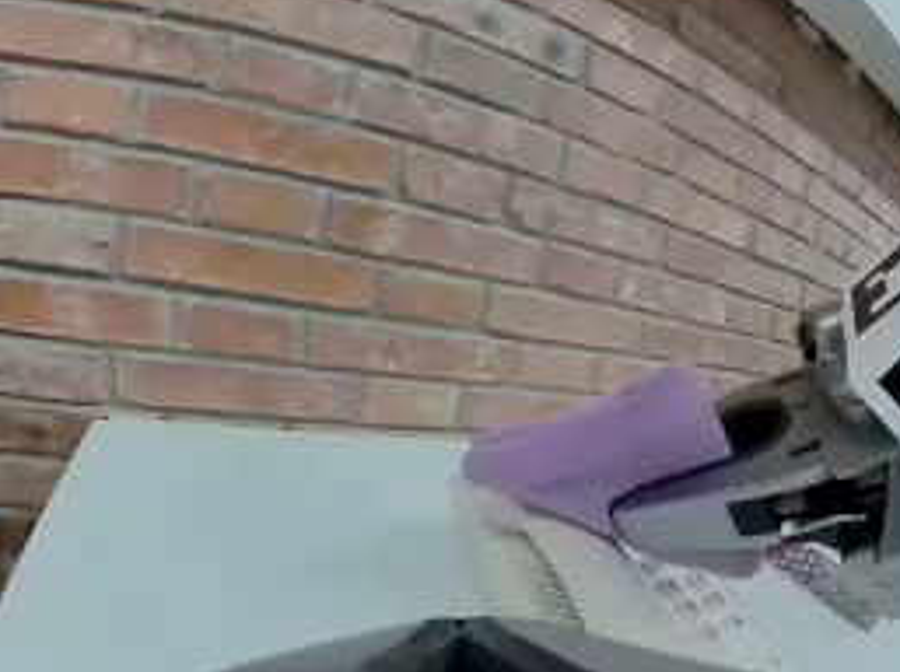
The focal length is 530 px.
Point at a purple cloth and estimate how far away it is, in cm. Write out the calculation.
Location: (572, 463)
Opposite edges: (514, 499), (721, 421)
Apparent size = √((721 - 514)² + (499 - 421)²) = 221 px
Actual size ≈ 10.3 cm
Depth = focal length · actual size / apparent size = 530 · 10.3 / 221 = 24.7 cm
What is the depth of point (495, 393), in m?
0.615
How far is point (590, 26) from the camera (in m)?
0.531
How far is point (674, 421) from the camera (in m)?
0.223
